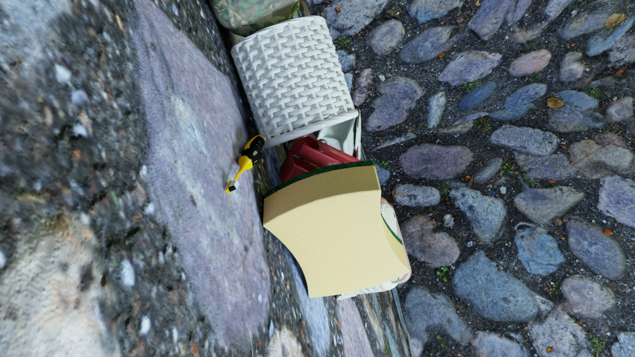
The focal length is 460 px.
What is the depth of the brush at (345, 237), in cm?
80.0
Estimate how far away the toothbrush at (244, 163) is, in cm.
70.0
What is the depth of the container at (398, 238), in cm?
110.4
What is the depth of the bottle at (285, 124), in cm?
103.4
